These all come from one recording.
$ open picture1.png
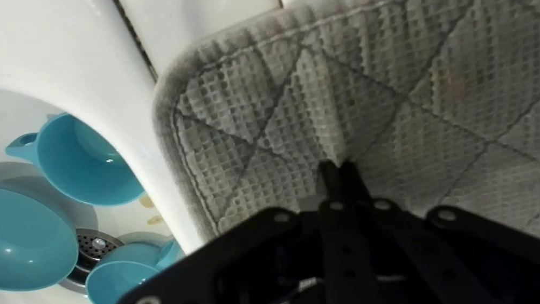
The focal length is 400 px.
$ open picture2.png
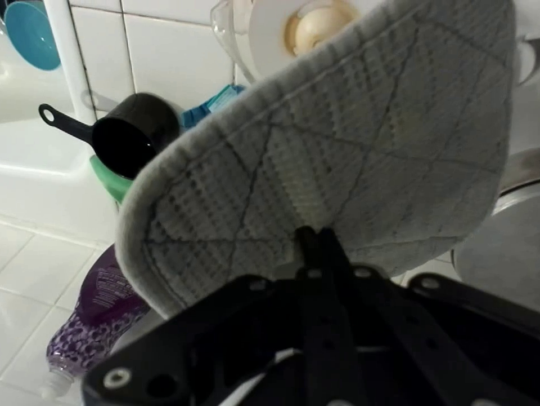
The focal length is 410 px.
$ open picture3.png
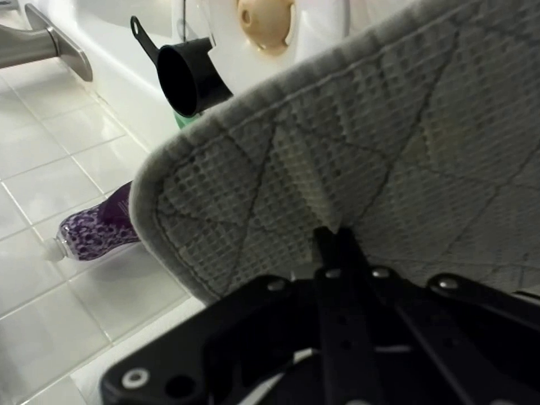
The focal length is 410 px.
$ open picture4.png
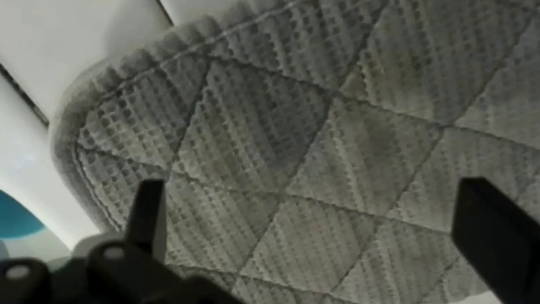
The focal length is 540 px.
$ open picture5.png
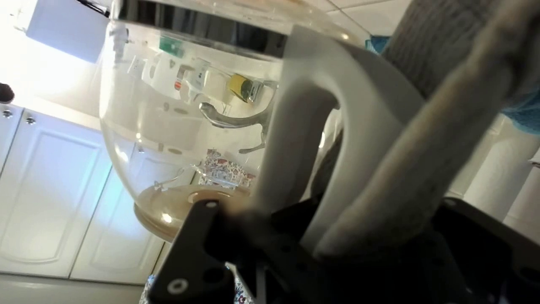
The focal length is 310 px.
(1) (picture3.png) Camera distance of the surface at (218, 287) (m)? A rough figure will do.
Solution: 0.17
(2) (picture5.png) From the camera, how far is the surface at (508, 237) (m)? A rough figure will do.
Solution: 0.11
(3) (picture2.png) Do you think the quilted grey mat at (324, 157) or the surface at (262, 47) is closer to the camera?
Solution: quilted grey mat at (324, 157)
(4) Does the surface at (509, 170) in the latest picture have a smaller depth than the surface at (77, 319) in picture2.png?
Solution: yes
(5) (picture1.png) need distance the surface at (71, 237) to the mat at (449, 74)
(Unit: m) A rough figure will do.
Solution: 0.41
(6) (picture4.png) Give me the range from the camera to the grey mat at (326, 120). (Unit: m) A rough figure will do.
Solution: 0.19
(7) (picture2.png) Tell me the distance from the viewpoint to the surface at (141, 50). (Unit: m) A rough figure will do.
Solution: 0.40
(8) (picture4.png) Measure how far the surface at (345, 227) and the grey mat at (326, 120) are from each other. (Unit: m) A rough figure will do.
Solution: 0.05
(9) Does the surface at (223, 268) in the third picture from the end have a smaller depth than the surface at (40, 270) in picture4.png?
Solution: no
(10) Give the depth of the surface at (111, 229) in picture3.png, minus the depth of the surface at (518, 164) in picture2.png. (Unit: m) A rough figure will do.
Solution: 0.15
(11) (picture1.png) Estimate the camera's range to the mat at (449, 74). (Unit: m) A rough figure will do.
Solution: 0.15
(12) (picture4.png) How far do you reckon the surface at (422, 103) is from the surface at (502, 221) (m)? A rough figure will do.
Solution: 0.07
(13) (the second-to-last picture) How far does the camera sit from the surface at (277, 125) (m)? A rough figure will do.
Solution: 0.19
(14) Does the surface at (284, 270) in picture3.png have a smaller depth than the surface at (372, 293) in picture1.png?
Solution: no
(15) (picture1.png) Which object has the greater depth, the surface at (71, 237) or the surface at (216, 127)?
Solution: surface at (71, 237)
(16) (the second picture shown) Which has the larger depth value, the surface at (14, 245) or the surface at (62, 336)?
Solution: surface at (14, 245)
